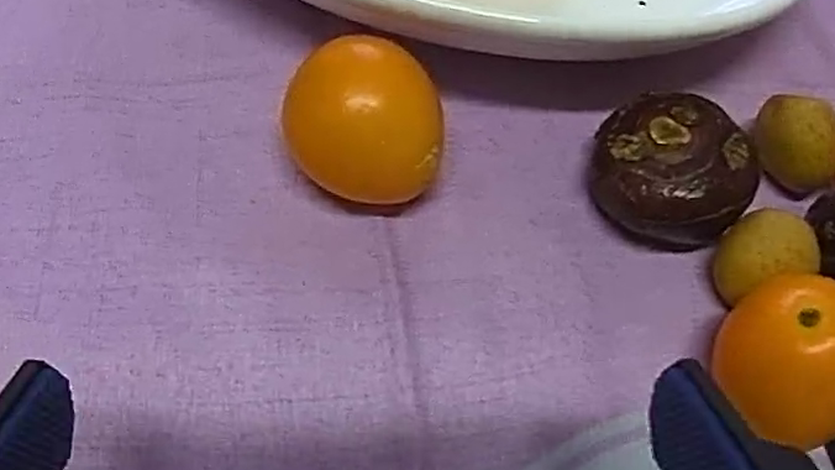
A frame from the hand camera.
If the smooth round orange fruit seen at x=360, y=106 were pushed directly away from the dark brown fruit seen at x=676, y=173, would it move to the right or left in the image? left
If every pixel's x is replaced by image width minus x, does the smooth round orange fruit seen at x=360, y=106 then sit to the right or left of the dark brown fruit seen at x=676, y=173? right
